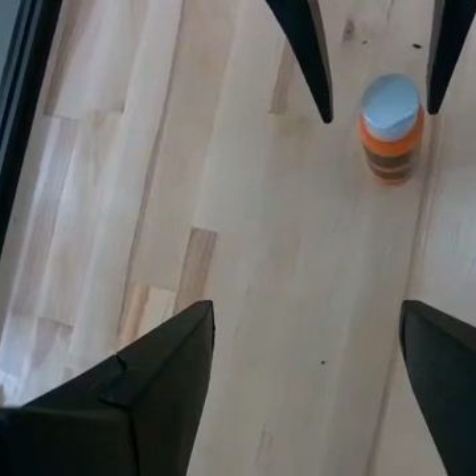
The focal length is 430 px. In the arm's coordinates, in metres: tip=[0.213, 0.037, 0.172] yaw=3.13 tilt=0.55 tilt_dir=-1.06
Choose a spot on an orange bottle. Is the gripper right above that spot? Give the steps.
Orange bottle: pixel (393, 113)
Going straight down, the gripper lands at: (367, 302)
Offset right in the image ~ 0.022 m
Offset up in the image ~ 0.090 m
Image right, in the arm's axes = (cos(yaw), sin(yaw)) = (cos(3.13), sin(3.13)) = (-1.000, 0.012)
Image up, in the arm's axes = (-sin(yaw), cos(yaw)) = (-0.012, -1.000)
Move = offset right * image right + offset up * image up = 0.022 * (-1.000, 0.012) + 0.090 * (-0.012, -1.000) = (-0.023, -0.090) m
Goal = tip + move = (0.213, 0.037) + (-0.023, -0.090) = (0.190, -0.053) m
Length of the move = sqrt((-0.023)**2 + (-0.090)**2) = 0.093 m
Lined up (within 0.02 m)? 0.093 >= 0.02, so no
